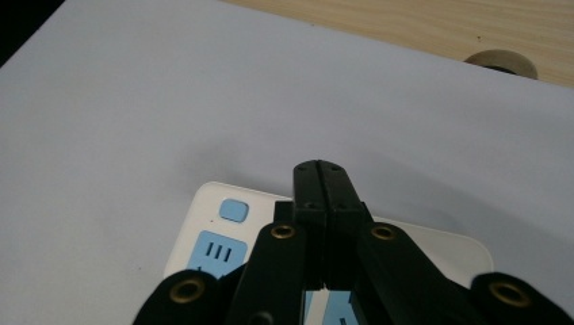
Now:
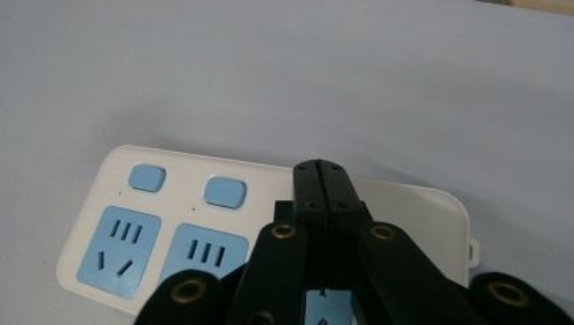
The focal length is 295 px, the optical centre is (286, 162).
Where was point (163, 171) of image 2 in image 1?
[246, 206]
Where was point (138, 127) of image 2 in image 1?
[214, 162]
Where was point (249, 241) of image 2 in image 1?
hidden
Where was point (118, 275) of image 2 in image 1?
hidden
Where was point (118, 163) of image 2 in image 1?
[208, 196]
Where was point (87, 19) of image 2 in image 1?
[166, 65]
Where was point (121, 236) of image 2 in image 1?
[214, 255]
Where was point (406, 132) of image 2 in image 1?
[442, 181]
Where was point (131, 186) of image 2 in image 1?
[221, 216]
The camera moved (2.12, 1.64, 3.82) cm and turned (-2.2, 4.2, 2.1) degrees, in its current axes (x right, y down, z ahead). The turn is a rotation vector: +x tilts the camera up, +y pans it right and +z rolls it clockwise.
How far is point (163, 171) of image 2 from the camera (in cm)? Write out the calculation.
Match in image 1: (246, 206)
Lens distortion: small
With the camera's turn undone = (246, 206) rotated by (2.2, -4.2, -2.1) degrees = (225, 197)
Shift in x = 225 - 163 = 62 px
Pixels from centre = 225 - 286 = -61 px
Depth = (focal length * move right - pixels from centre * move ahead) / shift = (295 * 2.12 - (-61) * 3.82) / 62 = (625.4 - (-233.02)) / 62 = 858.42 / 62 = 13.8 cm
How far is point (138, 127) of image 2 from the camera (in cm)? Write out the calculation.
Match in image 1: (214, 162)
Lens distortion: small
With the camera's turn undone = (214, 162) rotated by (2.2, -4.2, -2.1) degrees = (190, 154)
Shift in x = 190 - 138 = 52 px
Pixels from centre = 190 - 286 = -96 px
Depth = (focal length * move right - pixels from centre * move ahead) / shift = (295 * 2.12 - (-96) * 3.82) / 52 = (625.4 - (-366.72)) / 52 = 992.12 / 52 = 19.1 cm
